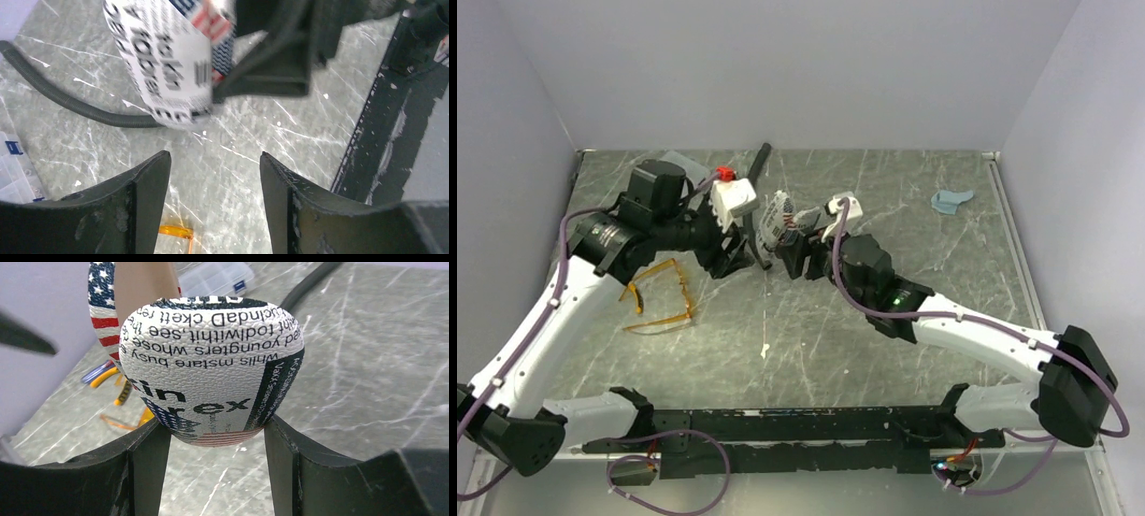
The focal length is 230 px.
Query: What's the approach-axis offset to the black ribbed hose at (64, 101) from the fingertips (centimeters)? Return JSON.
Result: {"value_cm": 23}
Query: For alignment with the pouch at (169, 64), what lateral step should the arm take (centimeters)? Return JSON. Positive means right.
Result: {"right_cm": -3}
Query: gripper pushed 10 cm where it points... still short of the pouch at (169, 64)? Return JSON.
Result: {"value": false}
Query: Should you shift left or right to be lined up with the black ribbed hose at (64, 101)? Return JSON.
Result: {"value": "left"}
